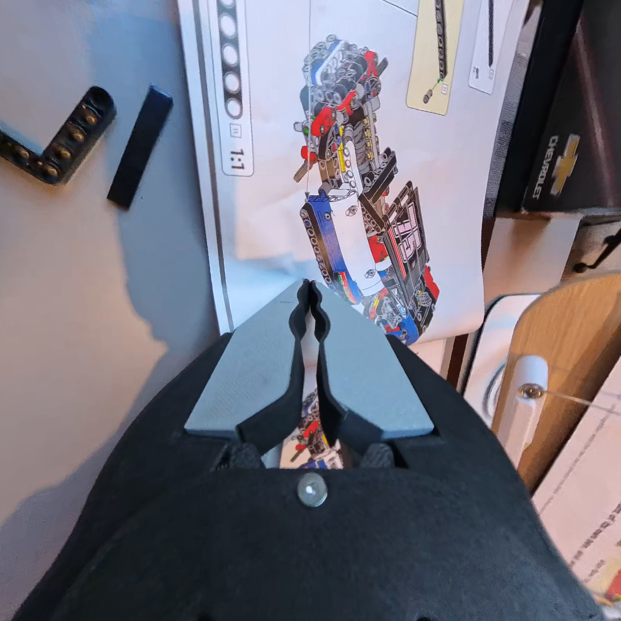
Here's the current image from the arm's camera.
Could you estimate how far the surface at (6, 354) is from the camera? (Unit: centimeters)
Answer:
It's about 10.6 centimeters away.
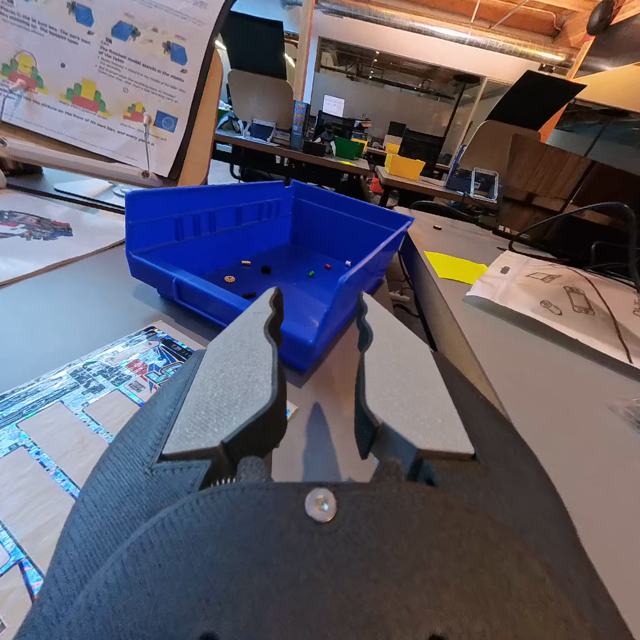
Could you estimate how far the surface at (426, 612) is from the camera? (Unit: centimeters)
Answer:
It's about 3.8 centimeters away.
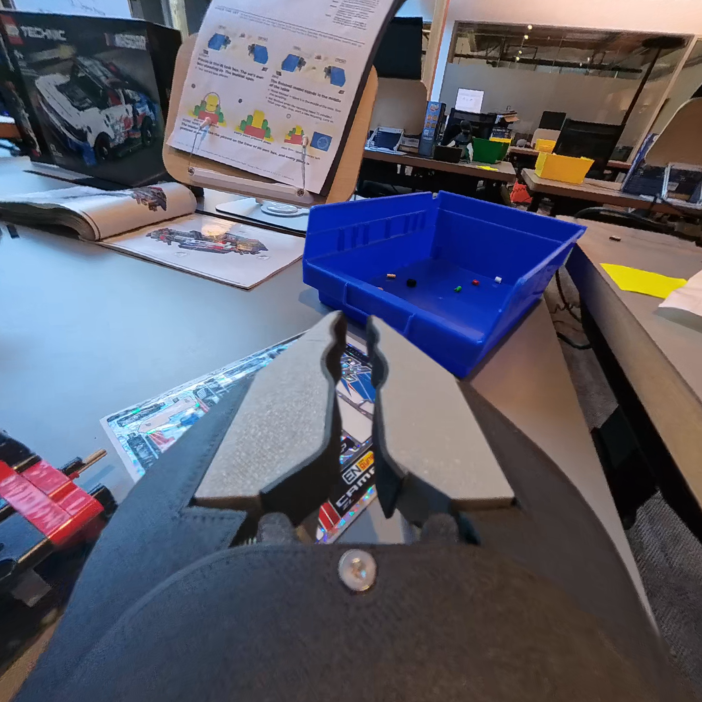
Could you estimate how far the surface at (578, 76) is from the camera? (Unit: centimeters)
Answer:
It's about 470.6 centimeters away.
